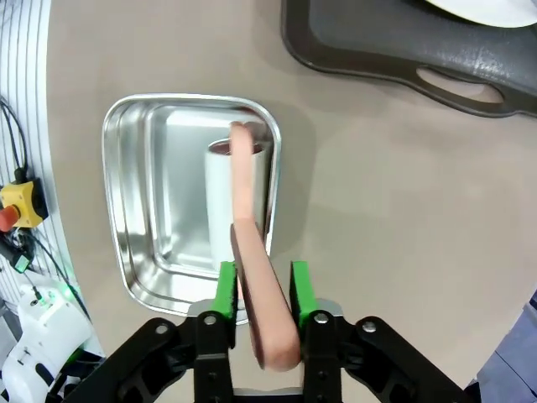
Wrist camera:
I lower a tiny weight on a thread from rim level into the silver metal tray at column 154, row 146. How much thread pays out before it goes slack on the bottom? ~5.7 cm
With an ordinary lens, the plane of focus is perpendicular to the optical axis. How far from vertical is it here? ~67°
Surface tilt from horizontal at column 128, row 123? ~86°
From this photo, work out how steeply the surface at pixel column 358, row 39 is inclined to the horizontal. ~3°
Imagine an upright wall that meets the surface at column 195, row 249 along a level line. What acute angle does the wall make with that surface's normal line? ~1°
